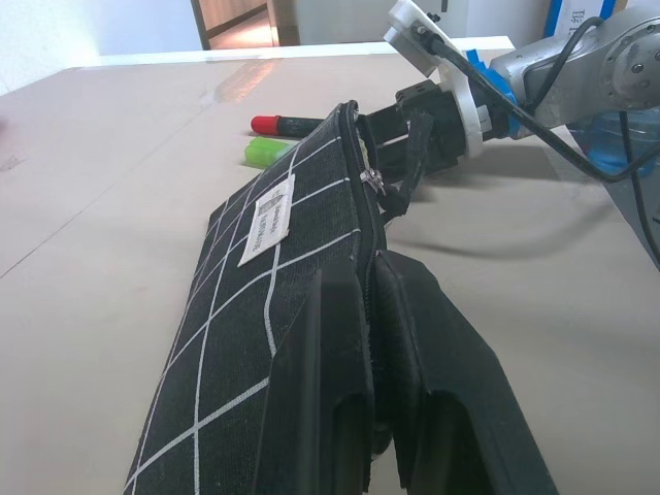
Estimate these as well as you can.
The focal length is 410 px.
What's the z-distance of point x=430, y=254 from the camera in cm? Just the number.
23.7
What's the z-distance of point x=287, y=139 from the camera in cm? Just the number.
39.1
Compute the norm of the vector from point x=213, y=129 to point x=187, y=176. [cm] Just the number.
10.6
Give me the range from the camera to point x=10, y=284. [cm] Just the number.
26.6
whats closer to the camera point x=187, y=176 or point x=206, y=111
point x=187, y=176
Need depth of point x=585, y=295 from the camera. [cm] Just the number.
20.3
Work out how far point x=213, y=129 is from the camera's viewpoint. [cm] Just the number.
44.0
